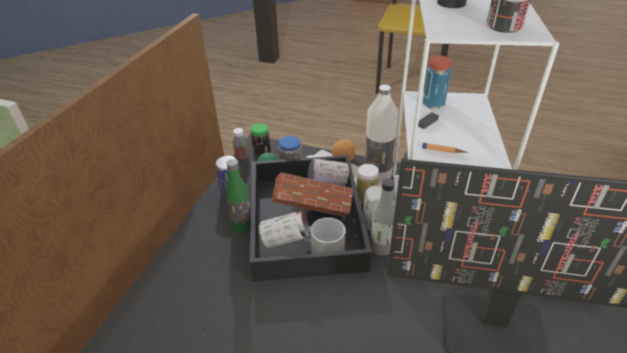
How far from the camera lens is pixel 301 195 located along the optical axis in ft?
4.023

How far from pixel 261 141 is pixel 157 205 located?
38.7cm

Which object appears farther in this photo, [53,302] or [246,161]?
[246,161]

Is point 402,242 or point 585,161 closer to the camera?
point 402,242

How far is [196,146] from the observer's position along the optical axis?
162.2 cm

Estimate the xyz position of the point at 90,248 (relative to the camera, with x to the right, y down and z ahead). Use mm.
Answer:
(-575, 185, 1215)

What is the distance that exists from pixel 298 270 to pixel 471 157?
49.8 centimetres

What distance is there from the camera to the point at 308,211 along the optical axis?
1.368 metres

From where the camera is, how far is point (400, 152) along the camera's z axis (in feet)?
8.642

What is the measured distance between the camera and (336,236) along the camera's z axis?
50.23 inches

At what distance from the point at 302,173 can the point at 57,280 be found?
0.728 meters

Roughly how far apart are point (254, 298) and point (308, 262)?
0.522 feet

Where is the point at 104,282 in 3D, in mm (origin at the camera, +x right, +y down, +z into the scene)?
(-574, 291, 1295)

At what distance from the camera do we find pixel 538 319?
108.5cm

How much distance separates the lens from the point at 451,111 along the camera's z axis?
1224 mm

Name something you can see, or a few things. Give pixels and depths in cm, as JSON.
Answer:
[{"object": "bottle", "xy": [383, 219], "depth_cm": 116.9}, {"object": "jar", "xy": [260, 139], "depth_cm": 155.6}]

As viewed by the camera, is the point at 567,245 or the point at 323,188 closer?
the point at 567,245

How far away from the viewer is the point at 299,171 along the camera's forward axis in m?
1.481
